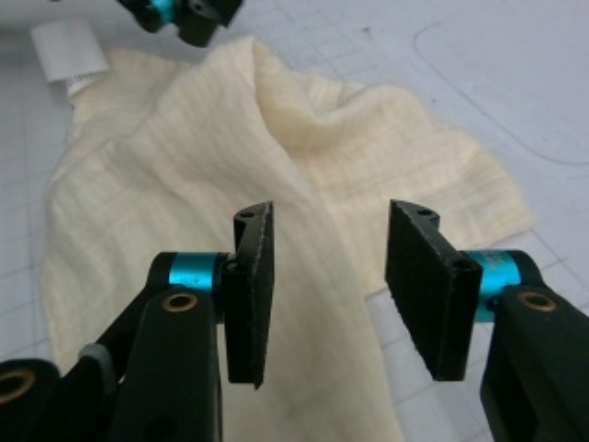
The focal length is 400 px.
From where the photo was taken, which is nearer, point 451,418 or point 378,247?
point 451,418

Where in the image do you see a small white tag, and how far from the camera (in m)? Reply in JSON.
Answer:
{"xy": [72, 54], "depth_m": 0.244}

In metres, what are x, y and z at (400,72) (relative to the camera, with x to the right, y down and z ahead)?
(0.066, -0.092, 0.249)

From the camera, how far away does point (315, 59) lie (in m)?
0.261

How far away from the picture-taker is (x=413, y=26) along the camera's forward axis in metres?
0.279

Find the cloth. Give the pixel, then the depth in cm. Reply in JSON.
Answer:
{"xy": [205, 183], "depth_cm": 17.7}

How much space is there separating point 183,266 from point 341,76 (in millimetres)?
204

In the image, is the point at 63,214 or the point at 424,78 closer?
the point at 63,214

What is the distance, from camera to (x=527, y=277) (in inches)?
2.94

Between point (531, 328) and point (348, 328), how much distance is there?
95 mm

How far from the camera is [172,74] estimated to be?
25.2 cm

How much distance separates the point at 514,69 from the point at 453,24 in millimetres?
59

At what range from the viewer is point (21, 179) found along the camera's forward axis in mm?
213

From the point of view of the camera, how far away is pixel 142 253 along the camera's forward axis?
17.5 centimetres

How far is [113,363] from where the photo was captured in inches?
2.55

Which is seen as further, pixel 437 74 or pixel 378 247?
pixel 437 74

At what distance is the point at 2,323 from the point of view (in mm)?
166

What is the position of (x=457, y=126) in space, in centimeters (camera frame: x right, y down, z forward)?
(8.9, -5.2, 22.0)
